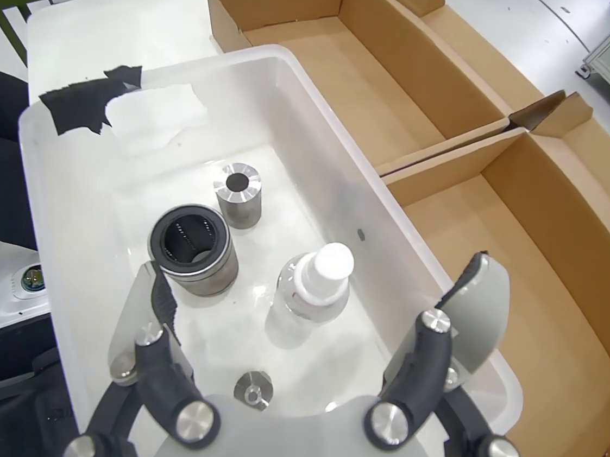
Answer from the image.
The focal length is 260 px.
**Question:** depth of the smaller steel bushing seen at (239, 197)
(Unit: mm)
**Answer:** 205

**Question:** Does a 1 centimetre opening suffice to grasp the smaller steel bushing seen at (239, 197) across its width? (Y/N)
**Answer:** N

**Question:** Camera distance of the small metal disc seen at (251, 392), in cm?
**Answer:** 15.8

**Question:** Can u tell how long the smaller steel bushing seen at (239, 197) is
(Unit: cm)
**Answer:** 5.8

